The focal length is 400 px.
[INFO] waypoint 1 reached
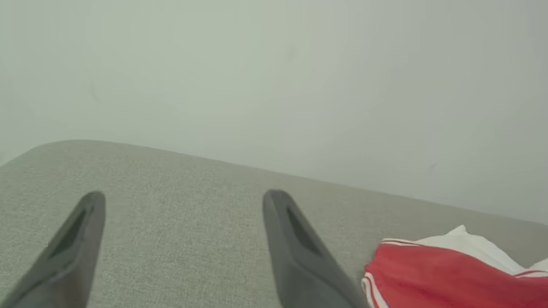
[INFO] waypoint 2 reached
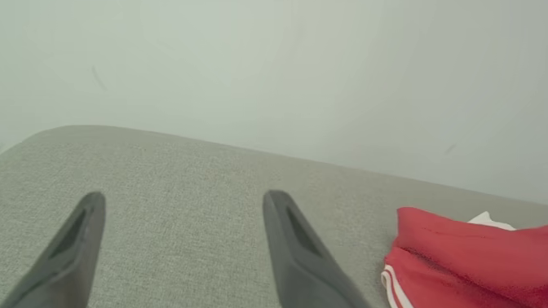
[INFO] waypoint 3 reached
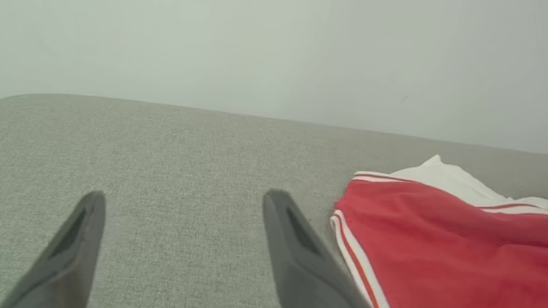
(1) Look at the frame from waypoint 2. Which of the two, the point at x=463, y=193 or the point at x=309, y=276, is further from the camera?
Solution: The point at x=463, y=193.
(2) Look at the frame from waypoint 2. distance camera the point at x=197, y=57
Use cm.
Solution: 63.1 centimetres.
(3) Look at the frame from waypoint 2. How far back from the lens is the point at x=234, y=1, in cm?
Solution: 60.7 centimetres.
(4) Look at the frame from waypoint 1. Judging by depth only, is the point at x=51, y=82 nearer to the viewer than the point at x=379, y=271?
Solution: No.
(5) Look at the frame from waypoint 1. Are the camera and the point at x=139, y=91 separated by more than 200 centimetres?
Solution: No.
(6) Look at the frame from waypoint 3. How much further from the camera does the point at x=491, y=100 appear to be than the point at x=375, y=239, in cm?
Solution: 42.6 centimetres.
